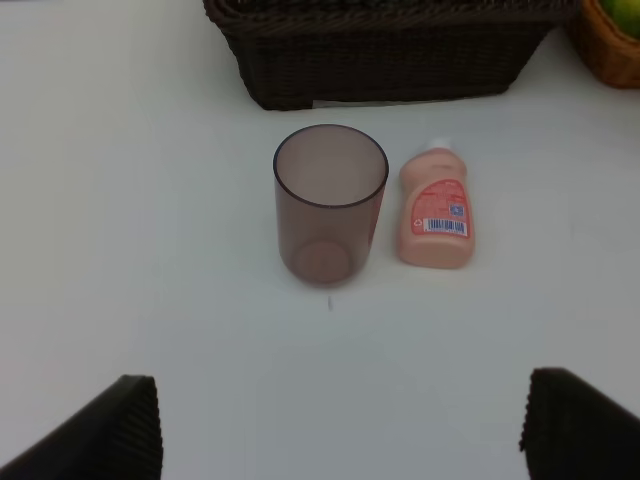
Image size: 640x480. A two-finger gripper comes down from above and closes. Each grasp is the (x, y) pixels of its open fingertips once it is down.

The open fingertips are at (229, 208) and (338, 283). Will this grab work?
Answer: No

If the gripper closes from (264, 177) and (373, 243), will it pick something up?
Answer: Yes

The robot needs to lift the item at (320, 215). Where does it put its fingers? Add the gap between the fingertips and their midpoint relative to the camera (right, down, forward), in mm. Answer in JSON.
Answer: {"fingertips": [[256, 198], [396, 210]], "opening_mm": 90, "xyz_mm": [1, -25, 386]}

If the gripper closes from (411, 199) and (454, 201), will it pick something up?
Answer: No

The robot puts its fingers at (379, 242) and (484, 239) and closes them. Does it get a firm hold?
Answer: No

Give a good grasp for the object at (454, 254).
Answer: [[394, 199], [471, 202]]

